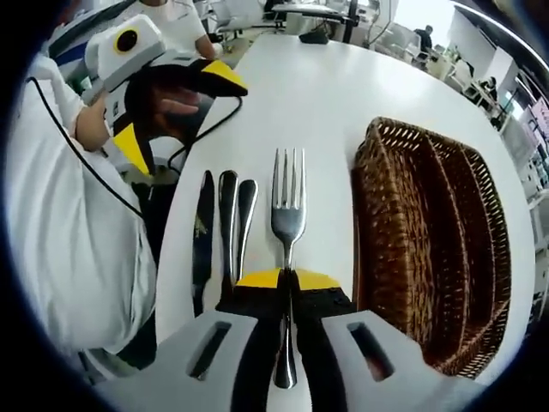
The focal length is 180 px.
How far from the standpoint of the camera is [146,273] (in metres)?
0.187

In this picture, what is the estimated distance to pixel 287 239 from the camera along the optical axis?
138 millimetres

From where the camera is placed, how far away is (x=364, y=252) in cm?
14.3

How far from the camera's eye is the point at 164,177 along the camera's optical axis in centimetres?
30.2

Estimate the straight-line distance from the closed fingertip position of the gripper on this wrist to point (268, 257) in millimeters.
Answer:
28

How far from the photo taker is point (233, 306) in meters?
0.065

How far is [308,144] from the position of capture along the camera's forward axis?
0.198m

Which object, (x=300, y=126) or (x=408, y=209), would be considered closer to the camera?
(x=408, y=209)

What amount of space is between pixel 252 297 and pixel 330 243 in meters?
0.093

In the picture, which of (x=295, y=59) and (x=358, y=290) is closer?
(x=358, y=290)

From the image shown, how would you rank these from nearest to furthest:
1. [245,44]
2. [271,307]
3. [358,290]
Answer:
[271,307] < [358,290] < [245,44]

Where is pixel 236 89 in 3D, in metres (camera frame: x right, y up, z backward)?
(-0.040, 0.085, -0.129)

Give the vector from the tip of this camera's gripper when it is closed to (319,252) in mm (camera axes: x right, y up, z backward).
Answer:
(18, 5, -17)

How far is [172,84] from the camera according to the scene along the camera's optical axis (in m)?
0.145

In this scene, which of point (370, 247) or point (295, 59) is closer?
point (370, 247)

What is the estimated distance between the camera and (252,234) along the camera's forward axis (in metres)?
0.149

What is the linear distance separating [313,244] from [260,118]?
0.540ft

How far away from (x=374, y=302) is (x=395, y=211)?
77mm

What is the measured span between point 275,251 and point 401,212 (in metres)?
0.103

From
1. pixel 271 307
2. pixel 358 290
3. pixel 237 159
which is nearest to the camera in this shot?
pixel 271 307

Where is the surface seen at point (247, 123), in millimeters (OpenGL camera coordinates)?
(-46, 87, -211)

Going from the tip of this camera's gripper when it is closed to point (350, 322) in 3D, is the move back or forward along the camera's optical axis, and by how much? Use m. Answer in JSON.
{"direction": "back", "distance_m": 0.074}

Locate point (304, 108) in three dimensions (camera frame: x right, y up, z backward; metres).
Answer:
(0.028, 0.116, -0.230)

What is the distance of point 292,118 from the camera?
0.218 meters

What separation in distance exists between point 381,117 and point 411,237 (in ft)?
0.414

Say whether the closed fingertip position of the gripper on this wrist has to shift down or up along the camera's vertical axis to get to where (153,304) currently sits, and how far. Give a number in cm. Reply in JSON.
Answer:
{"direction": "down", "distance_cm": 11.7}

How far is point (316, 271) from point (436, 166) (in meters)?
0.169
